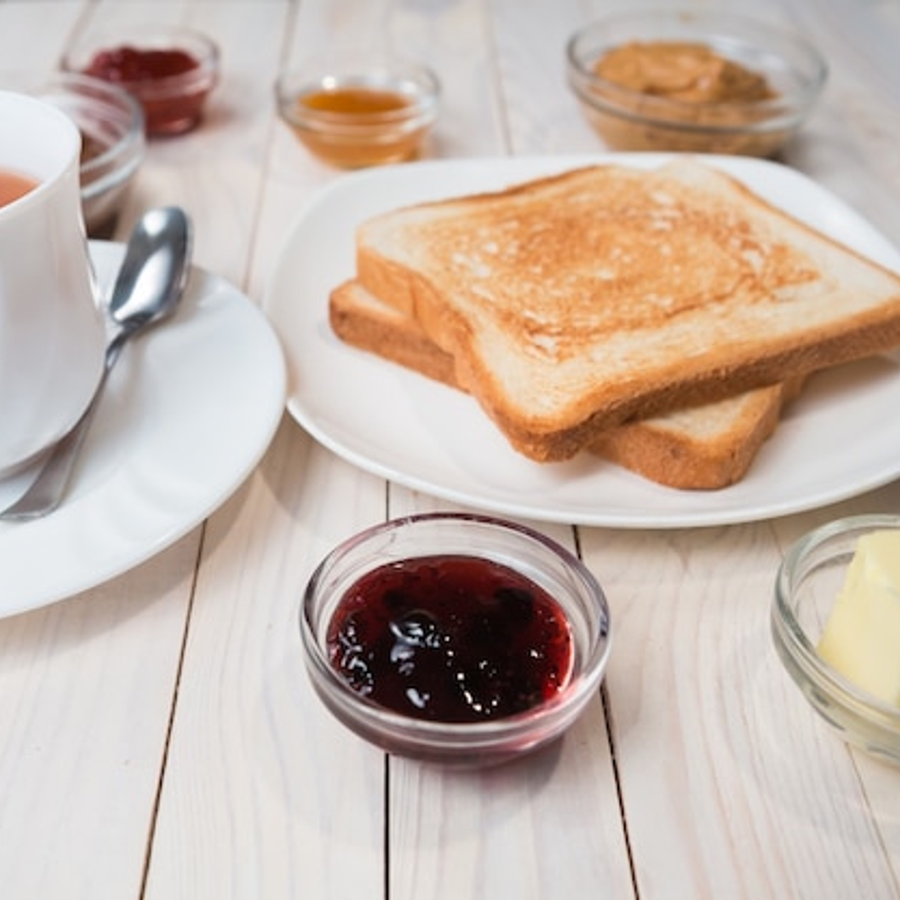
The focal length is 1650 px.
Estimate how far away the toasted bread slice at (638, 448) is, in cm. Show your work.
Edges: (329, 325), (777, 425)
True span ≈ 11.3 cm
Span in pixels = sqrt((777 - 329)^2 + (425 - 325)^2) = 459 px
Distance = focal length * true span / span in pixels = 1650 * 11.3 / 459 = 40.6 cm
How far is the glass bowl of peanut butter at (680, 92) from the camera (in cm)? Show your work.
Edges: (566, 72), (824, 84)
True span ≈ 9.1 cm
Span in pixels = sqrt((824 - 566)^2 + (84 - 72)^2) = 258 px
Distance = focal length * true span / span in pixels = 1650 * 9.1 / 258 = 58.2 cm
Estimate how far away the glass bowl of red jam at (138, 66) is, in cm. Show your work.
Edges: (61, 64), (219, 64)
True span ≈ 5.9 cm
Span in pixels = 219 - 61 = 158 px
Distance = focal length * true span / span in pixels = 1650 * 5.9 / 158 = 61.6 cm
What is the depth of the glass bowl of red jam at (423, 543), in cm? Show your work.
Edges: (299, 632), (610, 632)
True span ≈ 6.4 cm
Span in pixels = 610 - 299 = 311 px
Distance = focal length * true span / span in pixels = 1650 * 6.4 / 311 = 34.0 cm
